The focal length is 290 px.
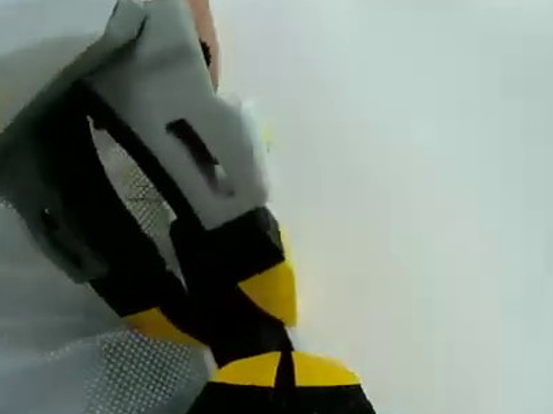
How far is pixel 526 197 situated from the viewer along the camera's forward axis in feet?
0.399

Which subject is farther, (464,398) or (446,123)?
(446,123)

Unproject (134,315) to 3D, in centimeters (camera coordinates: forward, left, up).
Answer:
(10.1, 5.7, -4.3)

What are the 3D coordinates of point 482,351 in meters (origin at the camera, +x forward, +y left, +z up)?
(0.108, -0.105, -0.074)

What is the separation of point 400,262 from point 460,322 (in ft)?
0.151

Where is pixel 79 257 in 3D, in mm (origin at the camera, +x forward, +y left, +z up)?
(82, 67, -17)

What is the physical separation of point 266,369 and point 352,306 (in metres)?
0.061

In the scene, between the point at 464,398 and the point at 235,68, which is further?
the point at 235,68

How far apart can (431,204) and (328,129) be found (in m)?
0.070

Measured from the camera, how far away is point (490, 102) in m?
0.140

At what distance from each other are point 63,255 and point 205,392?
0.066 metres

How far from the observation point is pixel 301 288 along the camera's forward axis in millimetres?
140

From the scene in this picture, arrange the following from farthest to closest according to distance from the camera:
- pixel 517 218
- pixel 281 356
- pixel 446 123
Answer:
pixel 446 123 → pixel 517 218 → pixel 281 356

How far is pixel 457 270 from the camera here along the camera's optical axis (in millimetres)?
124

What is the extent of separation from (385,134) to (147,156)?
12.8 cm

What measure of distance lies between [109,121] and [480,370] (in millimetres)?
187

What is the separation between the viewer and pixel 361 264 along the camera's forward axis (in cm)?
13.7

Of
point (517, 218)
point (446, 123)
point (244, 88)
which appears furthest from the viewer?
point (244, 88)

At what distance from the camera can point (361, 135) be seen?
15.4 centimetres

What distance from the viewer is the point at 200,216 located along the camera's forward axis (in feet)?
0.260

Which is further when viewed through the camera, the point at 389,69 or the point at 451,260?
the point at 389,69

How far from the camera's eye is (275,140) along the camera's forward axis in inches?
6.49

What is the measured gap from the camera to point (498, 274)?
0.117 m
